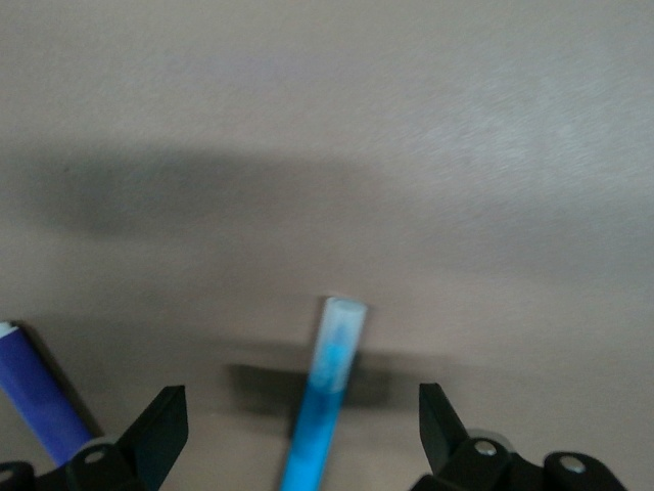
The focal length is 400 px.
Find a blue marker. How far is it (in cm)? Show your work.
Position in the image: (343, 314)
Edge pixels: (306, 392), (342, 401)
Size in the image = √((342 - 306)² + (401 - 392)²) = 37 px
True size ≈ 1.5 cm
Distance from the camera = focal length · true size / size in the image = 400 · 1.5 / 37 = 16.2 cm
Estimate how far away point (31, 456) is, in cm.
17.7
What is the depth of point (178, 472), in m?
0.177
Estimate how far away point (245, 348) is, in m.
0.163
